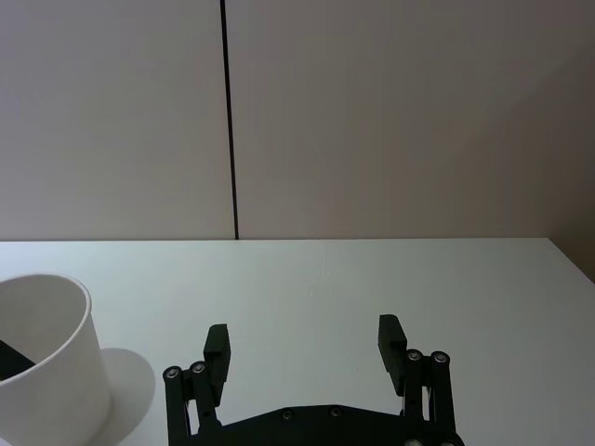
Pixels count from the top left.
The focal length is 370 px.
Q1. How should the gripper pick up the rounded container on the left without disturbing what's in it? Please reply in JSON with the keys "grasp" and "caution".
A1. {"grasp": "Open the fingers and close them gently on the container's wall near the rim, or around its outside if they open wide enough", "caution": "Keep it upright and avoid bumping the dark object inside"}

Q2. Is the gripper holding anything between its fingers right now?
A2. No, its fingers are empty.

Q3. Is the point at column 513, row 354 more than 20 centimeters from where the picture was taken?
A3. yes

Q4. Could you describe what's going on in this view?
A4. A black two-fingered gripper is held open over a mostly bare white tabletop. At the left edge stands a white, cup-like container with something dark inside it, casting a soft shadow. Behind the table are plain, pale panels with a dark vertical gap between them.

